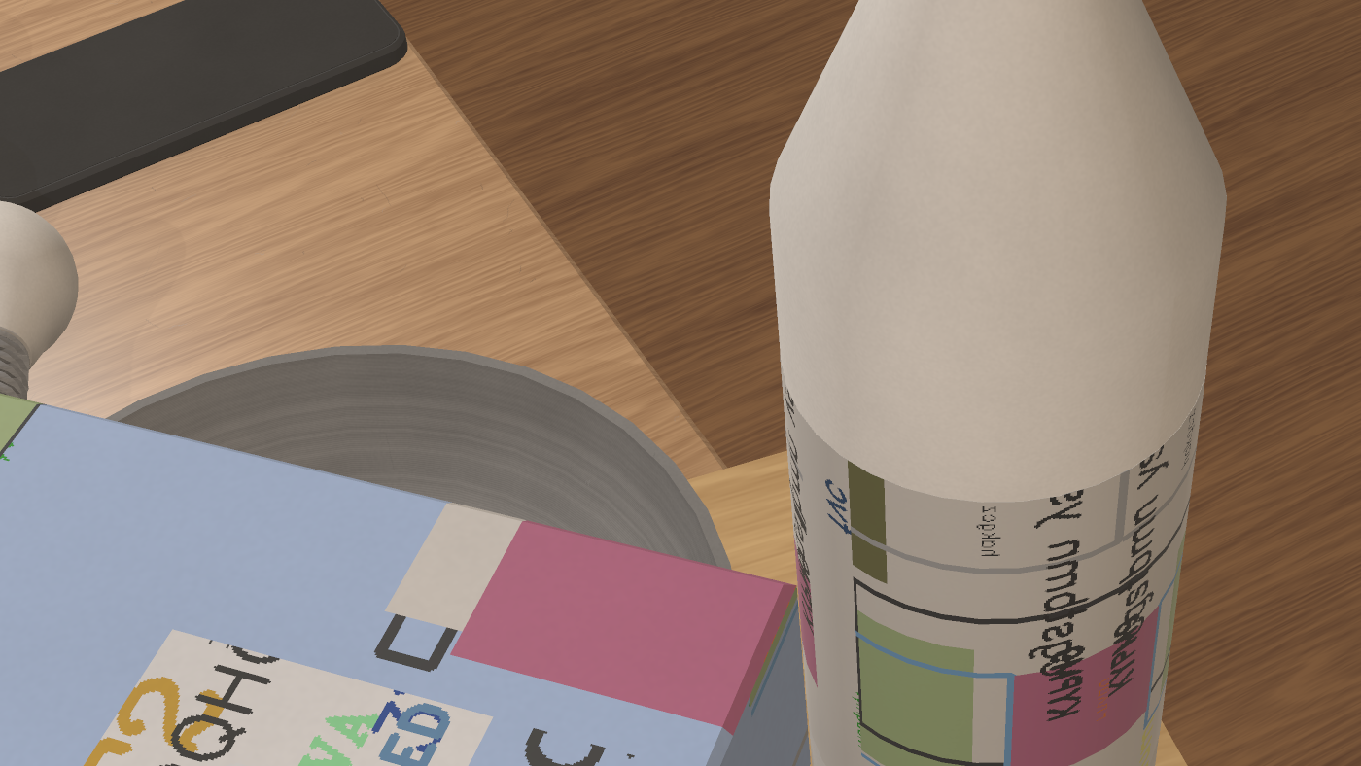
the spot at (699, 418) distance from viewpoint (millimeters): 1744
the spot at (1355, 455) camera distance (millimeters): 1656
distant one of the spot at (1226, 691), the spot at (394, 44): spot at (1226, 691)
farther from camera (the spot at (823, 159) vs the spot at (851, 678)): spot at (851, 678)
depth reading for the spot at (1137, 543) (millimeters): 380
